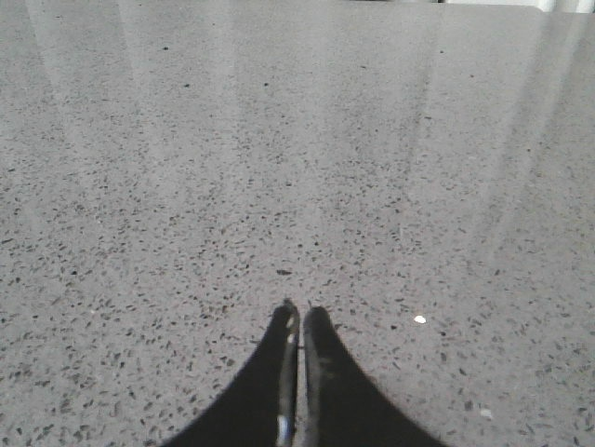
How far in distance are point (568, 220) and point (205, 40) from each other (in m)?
0.35

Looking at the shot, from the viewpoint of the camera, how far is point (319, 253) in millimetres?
200

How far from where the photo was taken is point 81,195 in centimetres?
23.0

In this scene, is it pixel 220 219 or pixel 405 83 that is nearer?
pixel 220 219

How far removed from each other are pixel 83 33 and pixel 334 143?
1.022ft

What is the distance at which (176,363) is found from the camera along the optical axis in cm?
15.4

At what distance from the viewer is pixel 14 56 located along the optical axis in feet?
1.27

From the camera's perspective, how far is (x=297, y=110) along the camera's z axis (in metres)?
0.32

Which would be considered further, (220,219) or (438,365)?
(220,219)

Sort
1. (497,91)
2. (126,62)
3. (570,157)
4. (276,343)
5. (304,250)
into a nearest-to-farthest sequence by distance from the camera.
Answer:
(276,343) < (304,250) < (570,157) < (497,91) < (126,62)

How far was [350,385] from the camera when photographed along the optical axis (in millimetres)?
77

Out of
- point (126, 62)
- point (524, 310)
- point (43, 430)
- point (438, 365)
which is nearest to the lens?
point (43, 430)

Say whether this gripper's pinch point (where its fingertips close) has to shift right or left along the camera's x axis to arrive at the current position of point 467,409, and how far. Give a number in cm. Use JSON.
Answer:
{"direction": "right", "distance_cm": 5.1}

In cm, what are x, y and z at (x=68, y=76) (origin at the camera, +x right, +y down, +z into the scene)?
(-18.0, -10.5, 35.5)

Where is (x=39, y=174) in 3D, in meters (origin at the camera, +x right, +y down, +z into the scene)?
(-0.139, -0.021, 0.244)

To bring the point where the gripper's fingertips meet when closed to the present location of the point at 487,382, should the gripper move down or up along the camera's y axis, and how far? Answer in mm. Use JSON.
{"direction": "down", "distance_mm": 24}

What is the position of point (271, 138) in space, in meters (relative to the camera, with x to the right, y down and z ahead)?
(-0.019, -0.047, 0.284)

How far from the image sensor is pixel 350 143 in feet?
0.92

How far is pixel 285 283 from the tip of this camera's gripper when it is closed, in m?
0.07

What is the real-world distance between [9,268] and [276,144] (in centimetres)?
15.2

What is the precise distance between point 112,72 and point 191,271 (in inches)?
9.67

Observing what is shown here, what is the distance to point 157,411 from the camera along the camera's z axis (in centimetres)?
14.1

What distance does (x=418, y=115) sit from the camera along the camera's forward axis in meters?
0.32

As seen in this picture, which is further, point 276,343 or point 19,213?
point 19,213

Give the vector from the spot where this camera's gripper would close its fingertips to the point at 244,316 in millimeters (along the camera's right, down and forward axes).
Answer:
(-22, 7, 54)

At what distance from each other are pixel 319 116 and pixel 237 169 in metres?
0.09

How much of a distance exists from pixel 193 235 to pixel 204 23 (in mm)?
349
